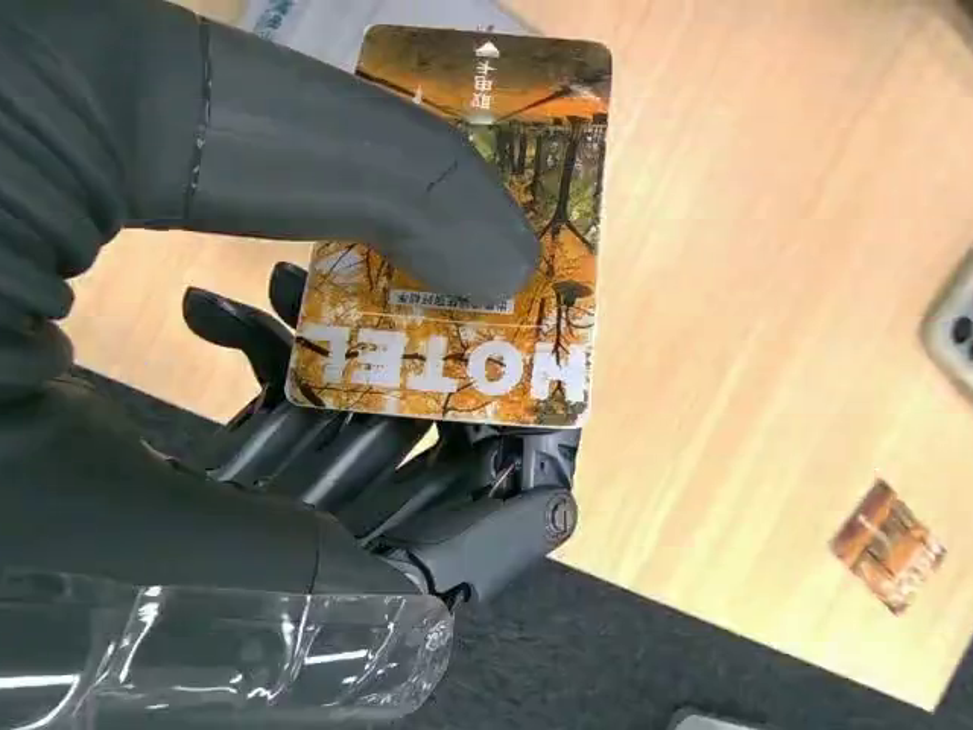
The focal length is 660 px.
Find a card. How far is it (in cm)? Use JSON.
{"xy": [885, 546], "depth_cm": 40.4}
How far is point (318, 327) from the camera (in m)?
0.121
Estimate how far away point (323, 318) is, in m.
0.122
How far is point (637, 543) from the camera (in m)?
0.358
